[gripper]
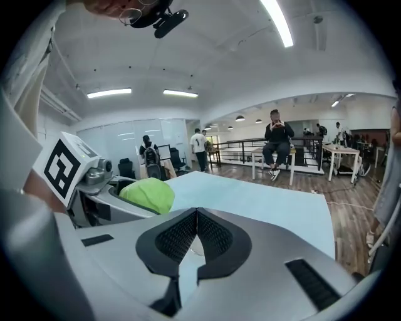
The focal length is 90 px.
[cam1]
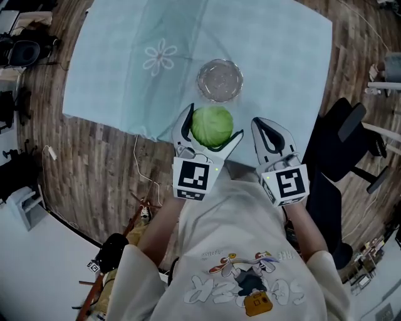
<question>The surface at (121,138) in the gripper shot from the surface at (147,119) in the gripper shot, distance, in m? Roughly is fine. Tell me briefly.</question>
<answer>roughly 1.1 m</answer>
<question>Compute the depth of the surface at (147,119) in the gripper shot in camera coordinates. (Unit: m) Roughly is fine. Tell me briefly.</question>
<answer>Its depth is about 2.9 m.</answer>
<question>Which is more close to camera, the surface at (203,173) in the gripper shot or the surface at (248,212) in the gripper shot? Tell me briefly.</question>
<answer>Going with the surface at (248,212) in the gripper shot.</answer>
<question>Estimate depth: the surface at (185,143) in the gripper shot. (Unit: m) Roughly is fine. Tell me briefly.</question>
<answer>Roughly 3.9 m.</answer>
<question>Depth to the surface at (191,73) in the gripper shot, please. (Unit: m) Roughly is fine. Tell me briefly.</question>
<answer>Estimated at 2.4 m.</answer>
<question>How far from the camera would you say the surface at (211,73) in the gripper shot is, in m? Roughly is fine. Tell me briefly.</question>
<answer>It's roughly 2.6 m from the lens.</answer>
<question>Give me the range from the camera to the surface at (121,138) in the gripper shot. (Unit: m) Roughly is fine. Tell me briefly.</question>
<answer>2.5 m or so.</answer>
